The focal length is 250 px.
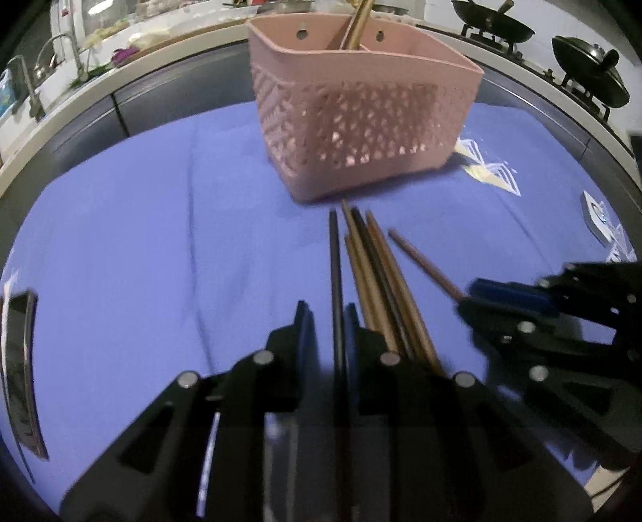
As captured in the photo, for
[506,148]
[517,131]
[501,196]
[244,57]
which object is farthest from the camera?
[244,57]

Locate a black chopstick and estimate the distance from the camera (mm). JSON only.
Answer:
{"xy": [333, 257], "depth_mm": 148}

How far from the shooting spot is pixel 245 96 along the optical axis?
0.512 metres

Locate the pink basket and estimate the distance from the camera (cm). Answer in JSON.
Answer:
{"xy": [361, 121], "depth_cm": 12.8}

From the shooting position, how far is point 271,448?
0.296 ft

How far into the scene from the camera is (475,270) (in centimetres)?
14.8

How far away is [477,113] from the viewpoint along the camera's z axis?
0.320 metres

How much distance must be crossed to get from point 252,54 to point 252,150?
96mm

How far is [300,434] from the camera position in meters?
0.096

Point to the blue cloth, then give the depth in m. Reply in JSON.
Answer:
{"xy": [161, 241], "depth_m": 0.149}

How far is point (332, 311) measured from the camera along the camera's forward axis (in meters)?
0.129

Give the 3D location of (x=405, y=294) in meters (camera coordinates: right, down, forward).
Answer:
(0.044, 0.022, 0.132)

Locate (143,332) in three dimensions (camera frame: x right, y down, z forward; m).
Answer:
(-0.108, 0.046, 0.114)

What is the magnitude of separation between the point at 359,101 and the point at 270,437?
0.583ft

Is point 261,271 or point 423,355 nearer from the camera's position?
point 423,355

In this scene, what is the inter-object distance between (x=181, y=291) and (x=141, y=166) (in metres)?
0.176

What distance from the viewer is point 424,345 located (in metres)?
0.117

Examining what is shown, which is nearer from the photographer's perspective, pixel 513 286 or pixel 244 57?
pixel 513 286

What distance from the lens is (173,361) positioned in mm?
108

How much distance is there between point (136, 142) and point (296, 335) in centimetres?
33.9
